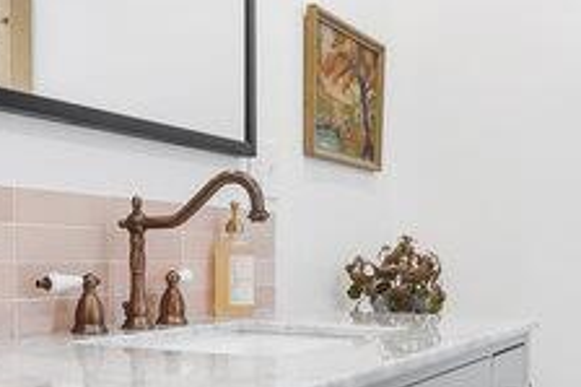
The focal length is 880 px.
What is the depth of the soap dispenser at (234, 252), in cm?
174.9
